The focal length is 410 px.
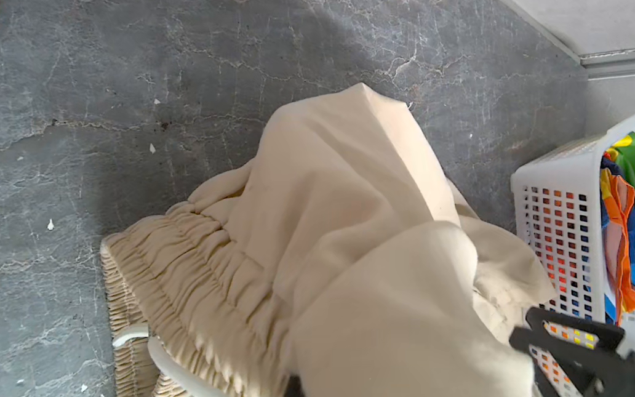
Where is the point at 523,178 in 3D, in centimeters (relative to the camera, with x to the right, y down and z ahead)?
(25.7, -2.6, 50.4)

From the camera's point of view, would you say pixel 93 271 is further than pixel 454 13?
No

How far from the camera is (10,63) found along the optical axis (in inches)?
7.32

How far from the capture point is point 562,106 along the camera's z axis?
609 mm

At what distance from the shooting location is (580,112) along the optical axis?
659 millimetres

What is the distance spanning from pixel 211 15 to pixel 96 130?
91mm

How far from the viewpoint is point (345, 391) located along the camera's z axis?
0.080 m

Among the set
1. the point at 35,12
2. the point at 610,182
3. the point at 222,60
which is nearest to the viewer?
the point at 35,12

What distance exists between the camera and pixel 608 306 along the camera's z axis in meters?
0.490

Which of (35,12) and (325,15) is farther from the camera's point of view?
(325,15)

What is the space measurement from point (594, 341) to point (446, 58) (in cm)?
28.4

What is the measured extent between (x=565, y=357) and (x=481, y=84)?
0.272m

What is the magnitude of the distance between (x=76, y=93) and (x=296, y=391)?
0.185 meters

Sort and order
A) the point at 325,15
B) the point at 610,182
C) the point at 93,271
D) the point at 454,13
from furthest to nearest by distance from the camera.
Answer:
the point at 610,182 > the point at 454,13 > the point at 325,15 > the point at 93,271

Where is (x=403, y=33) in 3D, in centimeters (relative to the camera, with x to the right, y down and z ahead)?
(7.8, -14.0, 35.8)

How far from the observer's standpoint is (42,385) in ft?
0.692

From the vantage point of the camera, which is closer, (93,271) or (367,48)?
(93,271)

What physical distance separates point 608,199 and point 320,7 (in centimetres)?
42.3

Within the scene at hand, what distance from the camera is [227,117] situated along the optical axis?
0.256 m

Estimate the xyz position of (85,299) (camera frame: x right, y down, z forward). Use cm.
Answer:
(-11.6, 4.6, 21.8)

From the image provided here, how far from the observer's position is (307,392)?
8.4 cm

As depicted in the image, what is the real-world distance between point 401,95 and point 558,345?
0.218 metres

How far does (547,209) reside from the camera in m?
0.486
